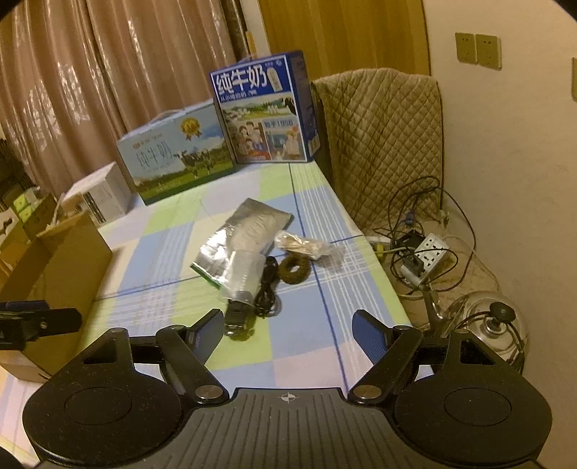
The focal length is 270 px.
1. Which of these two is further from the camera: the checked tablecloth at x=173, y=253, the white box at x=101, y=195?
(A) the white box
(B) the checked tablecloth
A
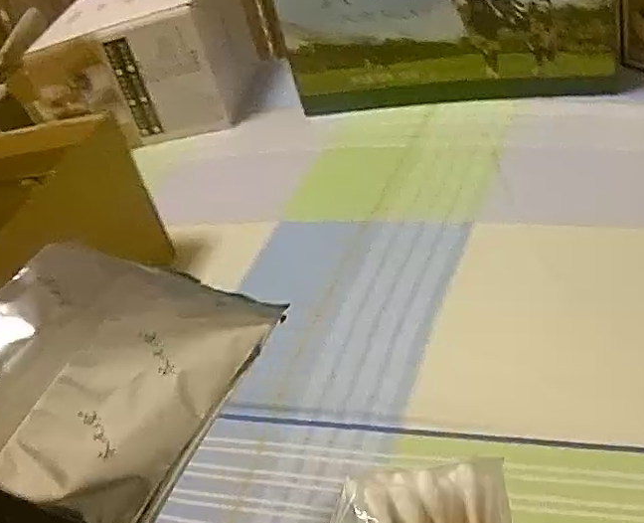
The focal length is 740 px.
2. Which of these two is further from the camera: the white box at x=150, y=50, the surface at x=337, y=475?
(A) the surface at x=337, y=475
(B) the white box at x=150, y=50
B
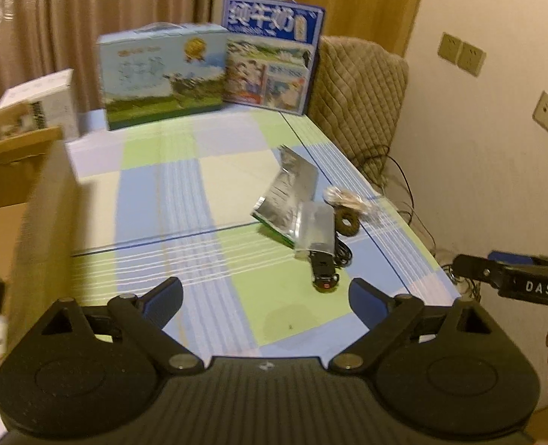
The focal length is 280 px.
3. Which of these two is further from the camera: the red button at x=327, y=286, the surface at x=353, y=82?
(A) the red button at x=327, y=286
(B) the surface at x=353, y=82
B
